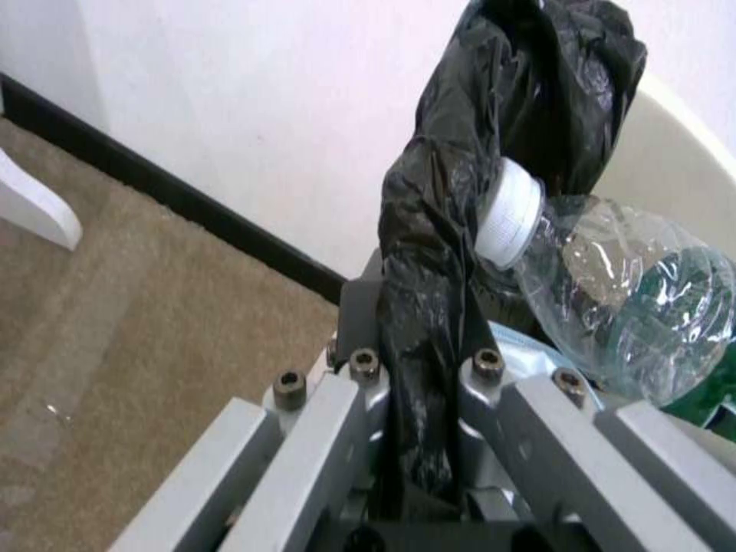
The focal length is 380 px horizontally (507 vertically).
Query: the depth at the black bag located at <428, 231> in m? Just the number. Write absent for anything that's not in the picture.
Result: 0.100
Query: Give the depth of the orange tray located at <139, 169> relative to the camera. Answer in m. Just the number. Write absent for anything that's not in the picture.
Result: absent
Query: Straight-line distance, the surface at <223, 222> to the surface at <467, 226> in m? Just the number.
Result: 0.553
